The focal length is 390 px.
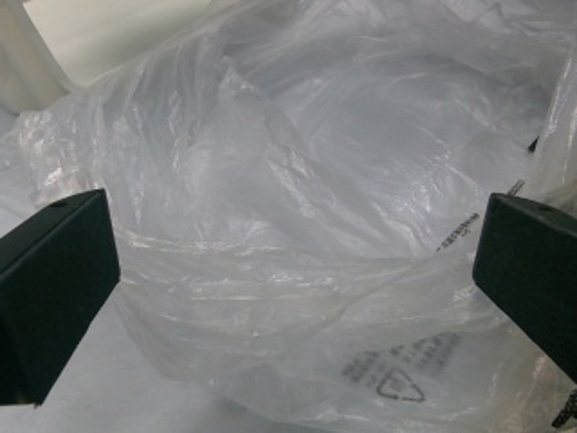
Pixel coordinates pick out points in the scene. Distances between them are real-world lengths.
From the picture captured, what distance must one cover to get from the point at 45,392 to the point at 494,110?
28.7 centimetres

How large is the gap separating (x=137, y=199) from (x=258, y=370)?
0.107 m

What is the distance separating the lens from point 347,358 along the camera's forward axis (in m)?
0.159

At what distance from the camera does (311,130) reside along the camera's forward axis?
0.246m

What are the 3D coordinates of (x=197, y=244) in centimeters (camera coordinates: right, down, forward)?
(-4.4, 1.3, 18.6)

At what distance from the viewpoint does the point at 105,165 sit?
0.209 meters

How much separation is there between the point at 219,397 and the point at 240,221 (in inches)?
3.26

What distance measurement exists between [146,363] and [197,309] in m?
0.029

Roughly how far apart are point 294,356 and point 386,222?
8.3 centimetres

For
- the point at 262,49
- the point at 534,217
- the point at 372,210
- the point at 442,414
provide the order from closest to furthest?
the point at 534,217, the point at 442,414, the point at 372,210, the point at 262,49

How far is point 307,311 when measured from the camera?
168mm

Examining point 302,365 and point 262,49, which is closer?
point 302,365

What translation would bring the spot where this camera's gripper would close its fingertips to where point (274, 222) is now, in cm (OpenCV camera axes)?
(-0.6, 0.8, 8.9)

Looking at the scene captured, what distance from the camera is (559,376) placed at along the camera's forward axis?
129 mm

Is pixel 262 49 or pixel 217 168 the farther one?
pixel 262 49

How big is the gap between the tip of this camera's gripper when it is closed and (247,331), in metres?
0.077

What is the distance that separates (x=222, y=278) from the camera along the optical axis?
175mm

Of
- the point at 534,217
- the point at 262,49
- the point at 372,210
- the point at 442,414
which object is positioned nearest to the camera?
the point at 534,217

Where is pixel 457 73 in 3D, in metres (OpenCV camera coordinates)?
(0.122, -0.105, 0.291)

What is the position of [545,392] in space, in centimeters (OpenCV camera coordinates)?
(8.1, 5.6, 12.7)

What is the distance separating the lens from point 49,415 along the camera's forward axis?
0.140 metres

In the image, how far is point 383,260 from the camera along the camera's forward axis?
18.2 cm

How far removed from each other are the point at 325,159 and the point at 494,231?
0.146m

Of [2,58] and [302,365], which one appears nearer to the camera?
[302,365]

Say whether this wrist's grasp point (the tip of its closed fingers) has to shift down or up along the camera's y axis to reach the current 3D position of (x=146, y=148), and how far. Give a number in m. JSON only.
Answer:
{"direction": "up", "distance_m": 0.034}

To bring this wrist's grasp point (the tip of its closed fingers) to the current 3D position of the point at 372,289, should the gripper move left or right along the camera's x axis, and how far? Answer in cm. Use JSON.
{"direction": "right", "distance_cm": 3.6}

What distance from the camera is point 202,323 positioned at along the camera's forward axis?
0.163 m
